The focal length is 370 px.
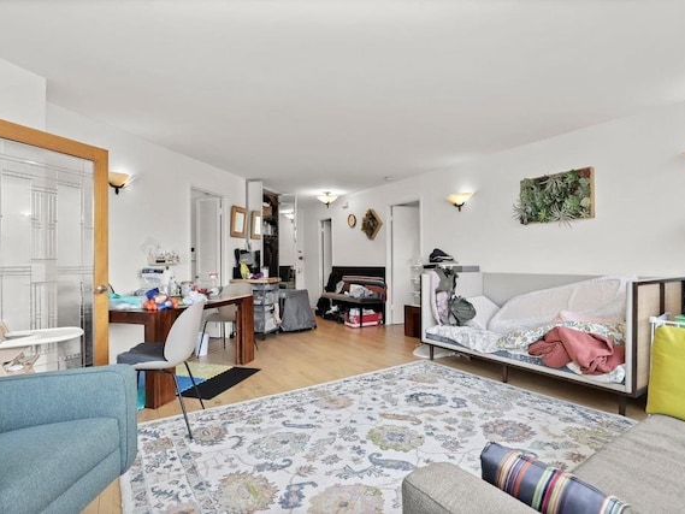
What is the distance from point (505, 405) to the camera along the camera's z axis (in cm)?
274

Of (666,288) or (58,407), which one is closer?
(58,407)

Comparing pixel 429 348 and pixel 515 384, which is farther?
pixel 429 348

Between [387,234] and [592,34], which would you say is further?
[387,234]

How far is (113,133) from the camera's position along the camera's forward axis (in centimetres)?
353

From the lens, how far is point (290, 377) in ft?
11.3

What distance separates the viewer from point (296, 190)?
6.67 m

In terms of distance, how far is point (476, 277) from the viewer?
4.40 m

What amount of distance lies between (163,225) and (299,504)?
3405mm

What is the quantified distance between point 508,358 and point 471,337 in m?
0.40

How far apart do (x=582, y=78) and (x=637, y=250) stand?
1.65m

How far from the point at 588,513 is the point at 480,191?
14.3 feet

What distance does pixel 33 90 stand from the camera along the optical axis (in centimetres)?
253

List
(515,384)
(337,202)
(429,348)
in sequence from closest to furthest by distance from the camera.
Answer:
(515,384) < (429,348) < (337,202)

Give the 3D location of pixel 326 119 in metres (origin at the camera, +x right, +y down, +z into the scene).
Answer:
(-0.14, -1.23, 3.32)

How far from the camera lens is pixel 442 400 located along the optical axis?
285cm

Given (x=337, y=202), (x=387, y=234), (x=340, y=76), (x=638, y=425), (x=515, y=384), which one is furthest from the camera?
(x=337, y=202)

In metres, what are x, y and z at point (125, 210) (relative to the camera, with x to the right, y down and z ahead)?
(-2.13, -0.46, 3.66)

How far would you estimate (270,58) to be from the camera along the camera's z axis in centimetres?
229

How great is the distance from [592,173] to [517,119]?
3.10 feet

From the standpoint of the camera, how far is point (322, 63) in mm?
2346

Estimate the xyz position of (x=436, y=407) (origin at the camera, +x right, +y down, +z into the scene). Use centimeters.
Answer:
(69, 111, 271)

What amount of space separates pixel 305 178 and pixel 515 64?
377cm
